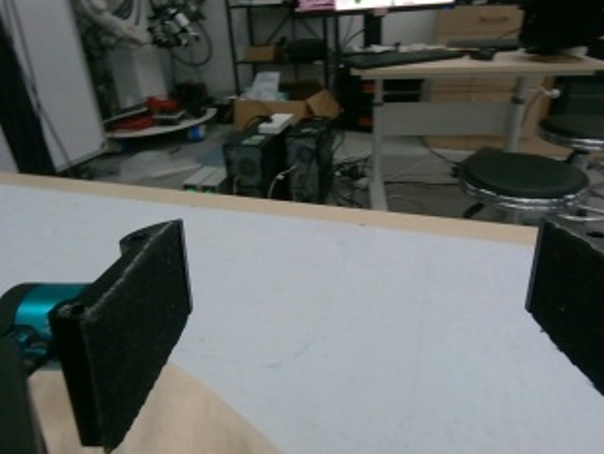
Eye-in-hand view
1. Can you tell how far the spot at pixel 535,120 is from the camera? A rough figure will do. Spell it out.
Two hundred thirty-six centimetres
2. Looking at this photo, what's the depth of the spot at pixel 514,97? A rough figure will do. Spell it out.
One hundred seventy-three centimetres
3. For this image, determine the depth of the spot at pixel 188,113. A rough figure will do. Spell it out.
Three hundred two centimetres
